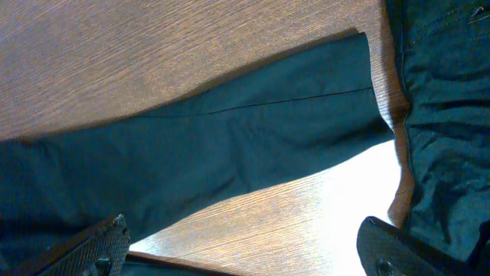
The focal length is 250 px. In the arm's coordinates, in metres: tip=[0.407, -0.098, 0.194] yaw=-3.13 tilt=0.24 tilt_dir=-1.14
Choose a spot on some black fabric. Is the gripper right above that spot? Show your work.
Black fabric: pixel (271, 127)
Where the gripper would land: (260, 131)
Gap right in the image ~ 0.012 m
Gap up in the image ~ 0.005 m
Image right, in the arm's axes = (cos(yaw), sin(yaw)) = (cos(-3.13), sin(-3.13)) = (-1.000, -0.012)
Image up, in the arm's axes = (-sin(yaw), cos(yaw)) = (0.012, -1.000)
Move = gap right * image right + gap up * image up = 0.012 * (-1.000, -0.012) + 0.005 * (0.012, -1.000) = (-0.012, -0.005) m
Goal = tip + move = (0.407, -0.098) + (-0.012, -0.005) = (0.395, -0.103) m
Length of the move = sqrt((-0.012)**2 + (-0.005)**2) = 0.013 m
Lined up (within 0.02 m)? 0.013 < 0.02, so yes
